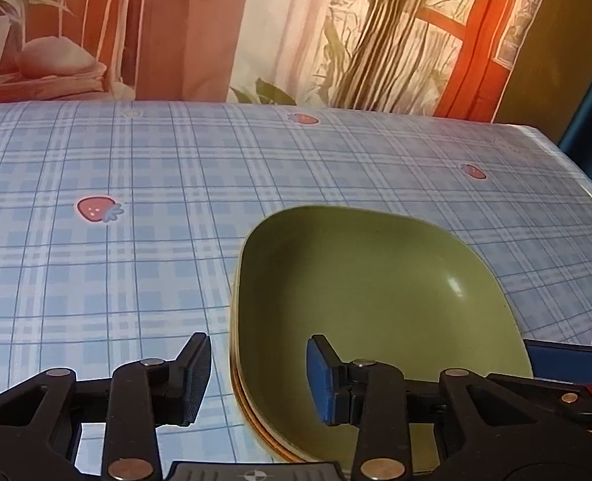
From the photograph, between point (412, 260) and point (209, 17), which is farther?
point (209, 17)

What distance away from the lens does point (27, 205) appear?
228 mm

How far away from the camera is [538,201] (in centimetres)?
39.7

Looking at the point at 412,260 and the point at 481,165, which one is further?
the point at 481,165

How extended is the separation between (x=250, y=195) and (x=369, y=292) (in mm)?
113

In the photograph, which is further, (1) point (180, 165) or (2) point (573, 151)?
(2) point (573, 151)

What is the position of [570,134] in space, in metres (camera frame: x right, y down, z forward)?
(0.510, -0.191, 0.653)

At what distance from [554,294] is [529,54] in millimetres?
406

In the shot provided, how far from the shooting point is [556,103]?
635 mm

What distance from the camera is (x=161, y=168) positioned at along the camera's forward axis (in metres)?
0.284

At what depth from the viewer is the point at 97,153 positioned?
0.919 feet

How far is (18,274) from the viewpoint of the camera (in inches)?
7.63

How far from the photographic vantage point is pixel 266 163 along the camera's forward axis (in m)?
0.317

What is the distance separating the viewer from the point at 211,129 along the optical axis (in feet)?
1.100

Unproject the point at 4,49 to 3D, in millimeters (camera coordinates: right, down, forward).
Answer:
(-301, -204, 340)

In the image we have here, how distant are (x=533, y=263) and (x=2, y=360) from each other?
1.216 feet

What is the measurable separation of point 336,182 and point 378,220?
0.354ft

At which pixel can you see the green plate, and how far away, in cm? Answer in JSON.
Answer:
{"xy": [378, 302], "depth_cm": 21.5}
